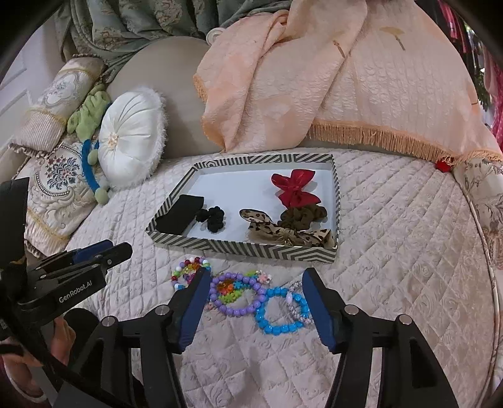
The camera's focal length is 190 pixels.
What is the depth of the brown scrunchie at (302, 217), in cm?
28.3
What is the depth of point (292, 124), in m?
0.41
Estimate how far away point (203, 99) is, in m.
0.48
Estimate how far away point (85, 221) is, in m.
0.54
